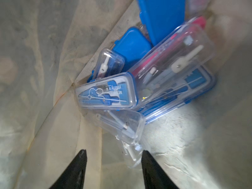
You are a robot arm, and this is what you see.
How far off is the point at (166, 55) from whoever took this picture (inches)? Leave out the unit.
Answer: 5.6
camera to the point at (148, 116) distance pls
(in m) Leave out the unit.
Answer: 0.176
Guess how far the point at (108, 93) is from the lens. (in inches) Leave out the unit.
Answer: 6.2
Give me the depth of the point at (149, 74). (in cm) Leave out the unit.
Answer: 15.4
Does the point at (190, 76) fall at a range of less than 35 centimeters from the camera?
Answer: Yes
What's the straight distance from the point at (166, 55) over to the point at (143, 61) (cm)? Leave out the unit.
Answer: 3.0
